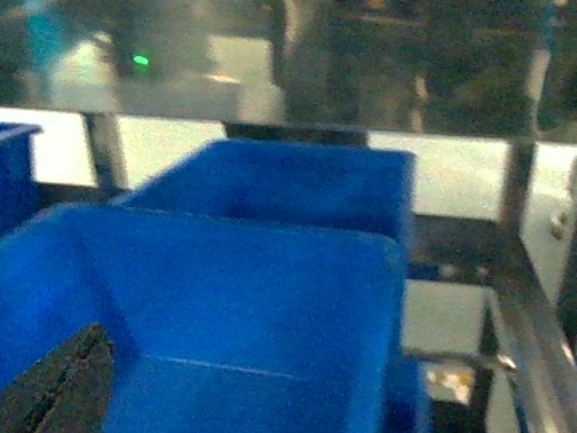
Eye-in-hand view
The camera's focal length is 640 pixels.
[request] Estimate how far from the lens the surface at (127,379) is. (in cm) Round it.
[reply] About 63 centimeters.
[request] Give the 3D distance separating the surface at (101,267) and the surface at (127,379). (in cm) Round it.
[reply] Best guess: 11 centimeters.
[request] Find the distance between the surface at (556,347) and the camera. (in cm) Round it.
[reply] The depth is 67 centimeters.
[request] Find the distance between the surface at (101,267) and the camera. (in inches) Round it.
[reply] Maybe 25 inches.
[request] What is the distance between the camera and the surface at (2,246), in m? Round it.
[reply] Around 0.53 meters.
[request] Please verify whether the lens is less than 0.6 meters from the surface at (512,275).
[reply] Nope
